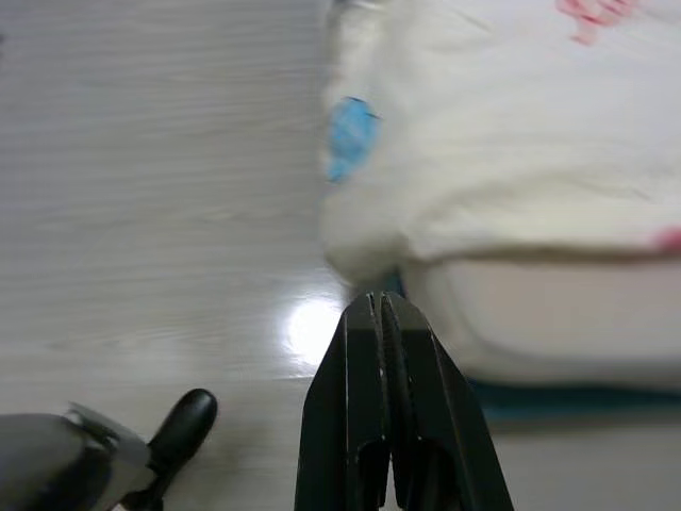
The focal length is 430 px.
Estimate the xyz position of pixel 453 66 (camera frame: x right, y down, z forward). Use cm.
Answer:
(11.5, -18.3, 42.3)

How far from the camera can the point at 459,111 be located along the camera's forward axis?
410 millimetres

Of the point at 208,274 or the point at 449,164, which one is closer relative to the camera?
the point at 449,164

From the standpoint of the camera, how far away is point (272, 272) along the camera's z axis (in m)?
0.850

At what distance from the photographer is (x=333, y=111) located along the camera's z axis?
0.477 m

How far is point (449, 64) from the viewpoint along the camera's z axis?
0.424 metres

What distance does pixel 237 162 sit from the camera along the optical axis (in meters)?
0.911

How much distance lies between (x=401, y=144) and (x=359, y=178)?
5.4cm

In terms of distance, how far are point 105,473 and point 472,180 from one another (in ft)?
1.405

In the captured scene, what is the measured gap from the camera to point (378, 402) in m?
0.069

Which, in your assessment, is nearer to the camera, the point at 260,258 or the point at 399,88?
the point at 399,88

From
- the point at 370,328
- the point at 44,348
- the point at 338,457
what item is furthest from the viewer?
the point at 44,348

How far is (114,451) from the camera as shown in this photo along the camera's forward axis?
1.334 ft

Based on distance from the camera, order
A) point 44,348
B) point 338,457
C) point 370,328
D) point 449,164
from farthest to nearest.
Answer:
point 44,348
point 449,164
point 370,328
point 338,457

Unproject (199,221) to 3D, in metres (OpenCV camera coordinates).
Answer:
(-0.279, -0.063, 0.878)

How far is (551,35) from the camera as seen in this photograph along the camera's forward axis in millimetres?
427

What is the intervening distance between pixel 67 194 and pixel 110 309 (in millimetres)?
264

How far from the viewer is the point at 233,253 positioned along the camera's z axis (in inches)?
33.90

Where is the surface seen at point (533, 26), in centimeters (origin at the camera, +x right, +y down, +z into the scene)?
(19.8, -22.8, 43.1)

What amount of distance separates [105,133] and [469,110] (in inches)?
32.30

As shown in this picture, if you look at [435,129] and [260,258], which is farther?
[260,258]

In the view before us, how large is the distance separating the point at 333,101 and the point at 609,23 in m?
0.286

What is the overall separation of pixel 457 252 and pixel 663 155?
0.205 m
